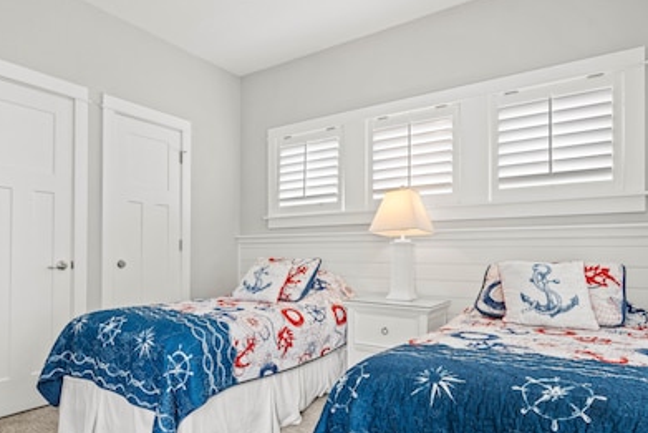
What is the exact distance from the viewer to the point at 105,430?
7.31 feet

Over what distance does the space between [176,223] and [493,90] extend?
2.62 metres

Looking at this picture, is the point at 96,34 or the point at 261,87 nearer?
the point at 96,34

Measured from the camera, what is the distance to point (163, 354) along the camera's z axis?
204 cm

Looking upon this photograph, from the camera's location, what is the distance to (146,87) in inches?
151

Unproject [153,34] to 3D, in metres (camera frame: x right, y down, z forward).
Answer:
(-1.39, -1.46, 3.90)

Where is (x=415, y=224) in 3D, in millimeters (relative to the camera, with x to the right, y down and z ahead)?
(576, 67, 3062)

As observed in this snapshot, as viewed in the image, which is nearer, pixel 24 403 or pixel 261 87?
pixel 24 403

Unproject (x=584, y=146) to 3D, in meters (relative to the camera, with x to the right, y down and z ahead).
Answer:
(1.55, -0.40, 2.98)

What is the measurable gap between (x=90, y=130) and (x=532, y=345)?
315cm

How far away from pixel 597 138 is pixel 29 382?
386 cm

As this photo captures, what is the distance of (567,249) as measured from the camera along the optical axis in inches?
116

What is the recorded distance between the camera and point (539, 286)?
95.1 inches

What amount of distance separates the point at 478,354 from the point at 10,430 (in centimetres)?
264

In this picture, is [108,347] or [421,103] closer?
[108,347]

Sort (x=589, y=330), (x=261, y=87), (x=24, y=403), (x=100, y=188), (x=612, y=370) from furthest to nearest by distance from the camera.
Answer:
(x=261, y=87) > (x=100, y=188) > (x=24, y=403) > (x=589, y=330) > (x=612, y=370)

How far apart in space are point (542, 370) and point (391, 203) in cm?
188

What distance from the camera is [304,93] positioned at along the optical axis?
4287mm

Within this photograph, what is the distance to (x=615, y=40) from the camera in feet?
9.82

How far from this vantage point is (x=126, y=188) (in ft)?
11.7

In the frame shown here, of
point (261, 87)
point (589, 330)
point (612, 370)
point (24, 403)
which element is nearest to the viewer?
point (612, 370)

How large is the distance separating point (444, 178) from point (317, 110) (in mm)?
1339

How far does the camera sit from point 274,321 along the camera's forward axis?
2.68 m
